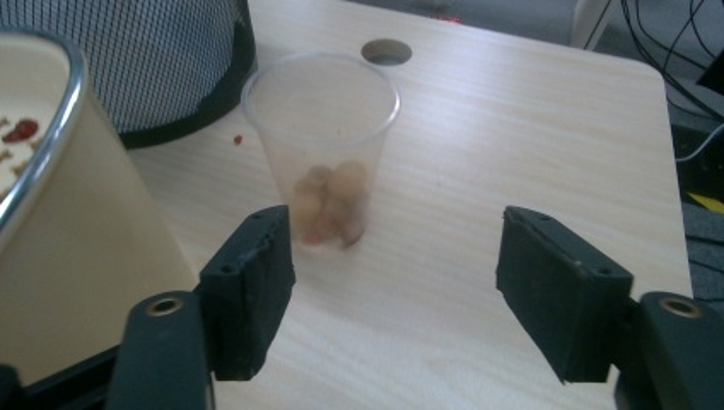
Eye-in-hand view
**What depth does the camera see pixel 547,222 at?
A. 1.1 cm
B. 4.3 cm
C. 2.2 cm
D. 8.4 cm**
D

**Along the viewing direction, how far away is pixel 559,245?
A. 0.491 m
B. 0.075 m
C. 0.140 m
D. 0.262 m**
B

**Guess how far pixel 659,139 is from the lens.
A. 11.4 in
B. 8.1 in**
A

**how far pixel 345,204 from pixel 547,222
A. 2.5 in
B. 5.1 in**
B

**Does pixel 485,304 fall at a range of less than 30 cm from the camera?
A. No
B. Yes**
B

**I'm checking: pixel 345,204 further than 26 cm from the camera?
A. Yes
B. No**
B

